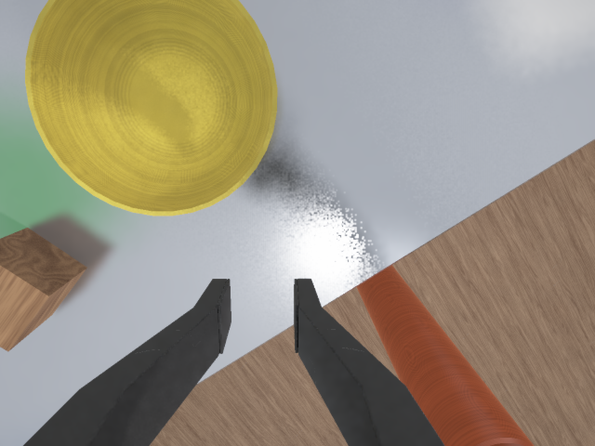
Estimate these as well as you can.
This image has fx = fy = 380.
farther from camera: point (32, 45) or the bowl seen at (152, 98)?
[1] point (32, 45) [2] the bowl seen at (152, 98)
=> 2
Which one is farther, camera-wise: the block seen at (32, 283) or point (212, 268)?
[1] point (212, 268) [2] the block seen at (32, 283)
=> 1
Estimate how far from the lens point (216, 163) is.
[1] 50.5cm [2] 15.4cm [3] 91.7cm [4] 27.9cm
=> 4
